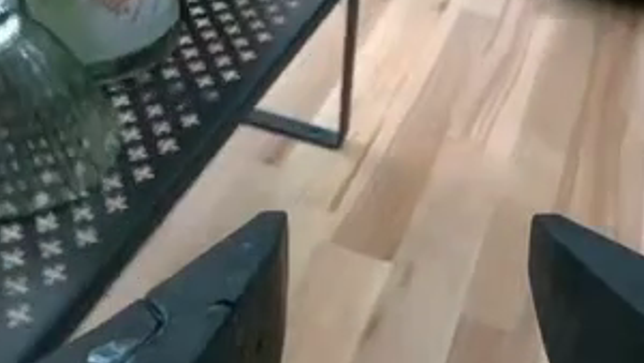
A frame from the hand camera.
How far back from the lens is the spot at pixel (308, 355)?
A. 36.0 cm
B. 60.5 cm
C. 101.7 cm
A. 36.0 cm
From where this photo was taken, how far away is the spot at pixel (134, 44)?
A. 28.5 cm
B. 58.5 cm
A. 28.5 cm
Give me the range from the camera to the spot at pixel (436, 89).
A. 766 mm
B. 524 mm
B. 524 mm
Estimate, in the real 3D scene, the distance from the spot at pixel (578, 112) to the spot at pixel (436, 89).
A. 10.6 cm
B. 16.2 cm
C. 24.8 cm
A. 10.6 cm
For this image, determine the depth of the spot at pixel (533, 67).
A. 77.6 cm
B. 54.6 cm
B. 54.6 cm
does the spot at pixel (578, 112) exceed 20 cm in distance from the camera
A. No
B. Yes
B. Yes
